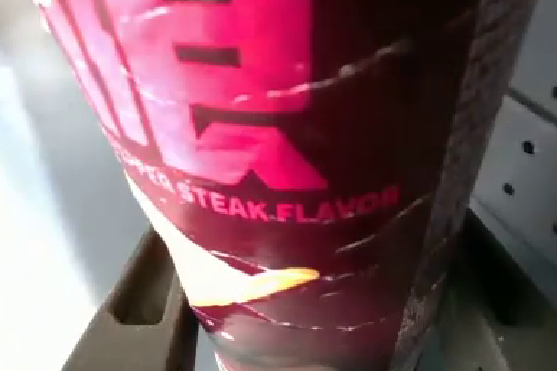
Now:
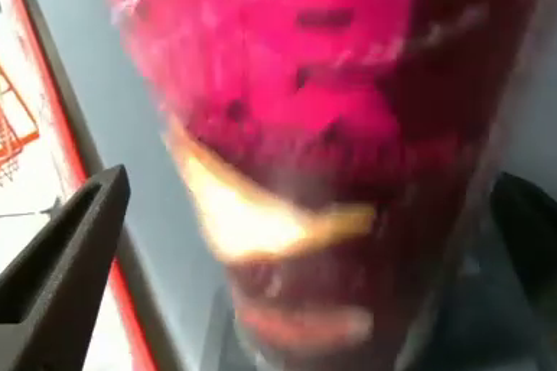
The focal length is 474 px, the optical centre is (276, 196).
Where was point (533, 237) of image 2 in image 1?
on the gripper
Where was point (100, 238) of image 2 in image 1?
on the gripper
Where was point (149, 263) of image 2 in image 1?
out of view
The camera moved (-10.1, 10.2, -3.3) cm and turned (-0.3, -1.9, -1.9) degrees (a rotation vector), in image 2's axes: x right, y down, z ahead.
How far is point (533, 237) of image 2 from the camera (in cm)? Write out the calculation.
Same point in image 1: it moves with the camera, so can't triangulate
Estimated depth ≈ 9.8 cm
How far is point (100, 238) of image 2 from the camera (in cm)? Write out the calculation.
Same point in image 1: it moves with the camera, so can't triangulate
Estimated depth ≈ 10.1 cm
